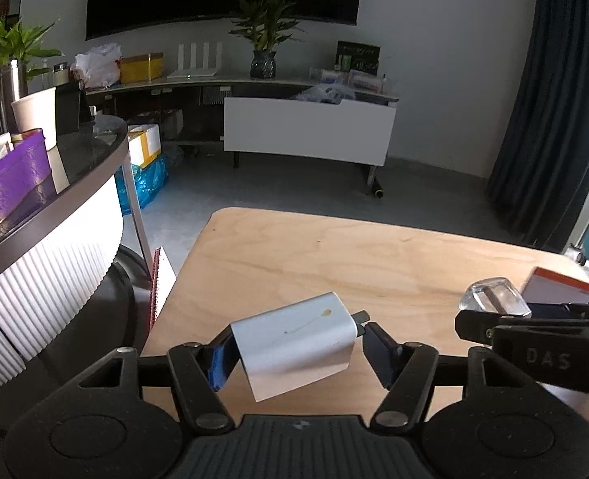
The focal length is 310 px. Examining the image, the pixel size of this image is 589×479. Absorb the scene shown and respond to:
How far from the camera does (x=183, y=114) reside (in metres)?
1.228

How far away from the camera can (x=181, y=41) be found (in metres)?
1.076

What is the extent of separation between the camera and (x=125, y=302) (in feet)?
2.063

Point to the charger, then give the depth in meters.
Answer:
(295, 349), 0.117 meters

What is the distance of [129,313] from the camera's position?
0.605 m

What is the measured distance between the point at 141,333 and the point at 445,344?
0.588 meters

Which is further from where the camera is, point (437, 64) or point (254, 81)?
point (437, 64)

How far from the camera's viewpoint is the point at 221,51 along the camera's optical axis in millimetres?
1109

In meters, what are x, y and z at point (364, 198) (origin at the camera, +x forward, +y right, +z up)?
(1.173, 0.272, 0.165)

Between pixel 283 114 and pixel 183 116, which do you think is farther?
pixel 183 116

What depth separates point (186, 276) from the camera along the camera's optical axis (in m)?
0.256

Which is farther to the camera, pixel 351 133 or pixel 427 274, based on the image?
pixel 351 133

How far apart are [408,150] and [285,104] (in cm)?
76.1

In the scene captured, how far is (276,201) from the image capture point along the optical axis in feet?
3.589

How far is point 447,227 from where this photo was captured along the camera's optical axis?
1.076 metres

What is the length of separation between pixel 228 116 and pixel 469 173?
4.009 ft

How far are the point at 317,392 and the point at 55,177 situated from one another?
374 mm

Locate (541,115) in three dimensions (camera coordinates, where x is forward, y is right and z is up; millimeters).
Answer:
(879, 1011, 544)

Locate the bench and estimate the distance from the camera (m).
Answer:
(305, 259), 0.290 m
